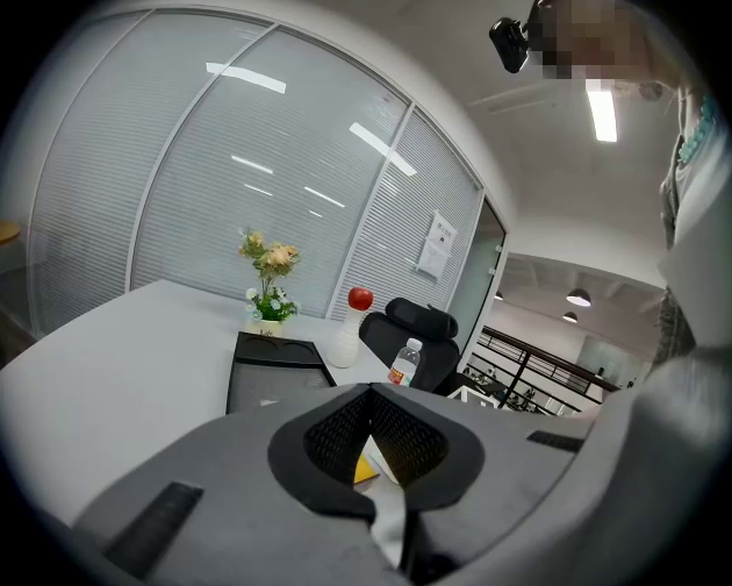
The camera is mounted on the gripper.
Give me the range from the camera to the spot at column 324, row 179.
=> 32.8 inches
Taking 21 inches as the threshold, is the spot at column 329, row 136 beyond it from the camera? Answer yes or no.
=> yes
which one closer to camera, the spot at column 219, row 307 or the spot at column 424, row 164?
=> the spot at column 219, row 307
Between the spot at column 219, row 307 and the spot at column 324, row 179, how far is it?
=> 31.6 inches
The spot at column 300, row 276 — depth?
=> 35.8 inches
depth from camera for the spot at column 260, row 200
=> 28.5 inches
